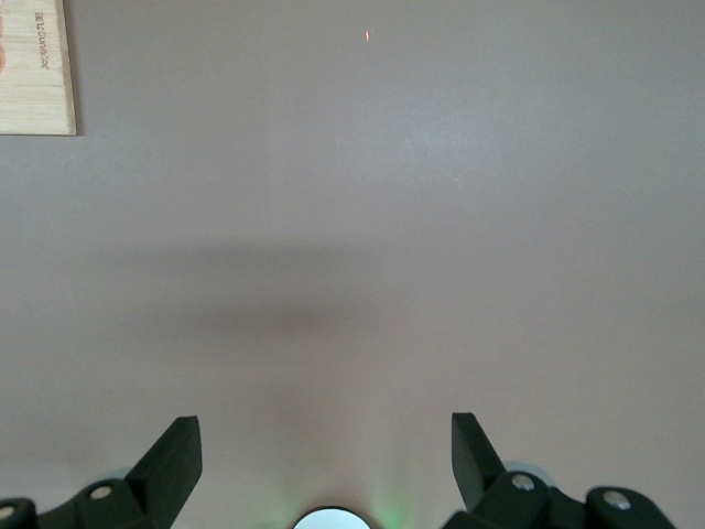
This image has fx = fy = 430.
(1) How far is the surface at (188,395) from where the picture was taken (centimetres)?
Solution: Somewhere near 68.4 cm.
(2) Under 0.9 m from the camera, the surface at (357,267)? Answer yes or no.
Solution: Yes
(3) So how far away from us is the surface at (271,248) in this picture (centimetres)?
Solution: Close to 63.3 cm.
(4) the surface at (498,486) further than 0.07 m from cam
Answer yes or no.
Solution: Yes
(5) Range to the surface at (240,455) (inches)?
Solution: 27.7 in from the camera.
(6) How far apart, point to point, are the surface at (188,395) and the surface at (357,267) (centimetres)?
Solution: That's roughly 34.4 cm.
